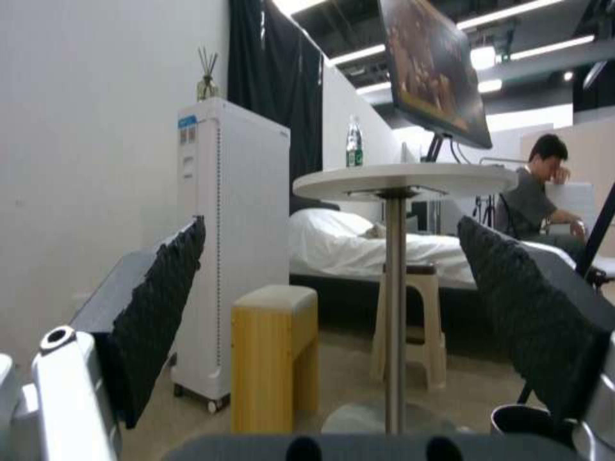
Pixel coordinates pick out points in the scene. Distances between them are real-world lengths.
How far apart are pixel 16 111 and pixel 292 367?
131.9 cm

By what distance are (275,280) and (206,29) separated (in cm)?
136.7

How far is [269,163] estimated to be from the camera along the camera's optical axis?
1602 mm

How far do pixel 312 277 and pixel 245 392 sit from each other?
1.140 metres

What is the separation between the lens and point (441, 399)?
5.152 feet

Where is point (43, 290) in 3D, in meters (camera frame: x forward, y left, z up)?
(1.291, 1.123, -0.189)

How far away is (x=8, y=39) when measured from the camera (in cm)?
119.7

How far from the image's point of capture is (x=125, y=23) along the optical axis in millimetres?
1589

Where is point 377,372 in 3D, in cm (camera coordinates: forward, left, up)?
(168.2, -36.3, -57.9)

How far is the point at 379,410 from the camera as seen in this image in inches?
58.79

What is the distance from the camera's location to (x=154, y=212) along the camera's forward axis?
1.723 metres

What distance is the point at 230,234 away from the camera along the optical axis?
138.1 centimetres

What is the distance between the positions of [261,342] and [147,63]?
136.4 cm

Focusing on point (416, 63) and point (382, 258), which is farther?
point (382, 258)

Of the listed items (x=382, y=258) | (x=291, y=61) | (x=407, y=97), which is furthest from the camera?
(x=291, y=61)

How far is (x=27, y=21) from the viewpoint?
1.245 m

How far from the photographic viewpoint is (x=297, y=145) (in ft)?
9.821

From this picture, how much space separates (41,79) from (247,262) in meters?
1.032

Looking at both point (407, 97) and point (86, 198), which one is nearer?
point (407, 97)

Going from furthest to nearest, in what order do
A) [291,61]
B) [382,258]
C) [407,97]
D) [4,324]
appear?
[291,61] → [382,258] → [4,324] → [407,97]

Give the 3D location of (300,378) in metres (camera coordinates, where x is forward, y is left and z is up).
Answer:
(1.339, 0.041, -0.478)

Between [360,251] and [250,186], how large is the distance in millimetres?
874

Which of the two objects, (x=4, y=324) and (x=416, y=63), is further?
(x=4, y=324)
